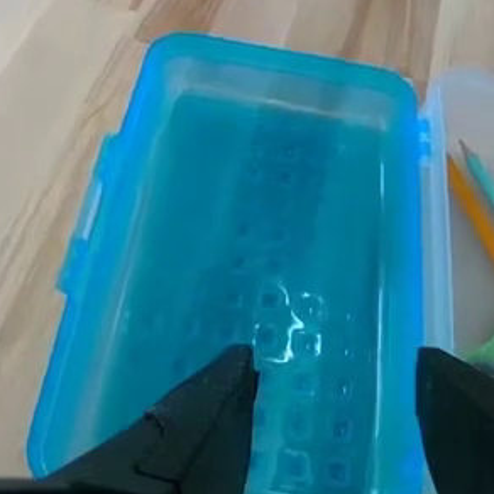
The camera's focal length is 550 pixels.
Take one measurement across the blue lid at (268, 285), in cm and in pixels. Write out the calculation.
True size ~ 14.5 cm
Opposite edges: (71, 245), (422, 316)
Apparent size = sqrt((422 - 71)**2 + (316 - 245)**2) = 358 px
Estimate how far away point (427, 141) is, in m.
0.259
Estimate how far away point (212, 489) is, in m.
0.069
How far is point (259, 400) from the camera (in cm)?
23.0
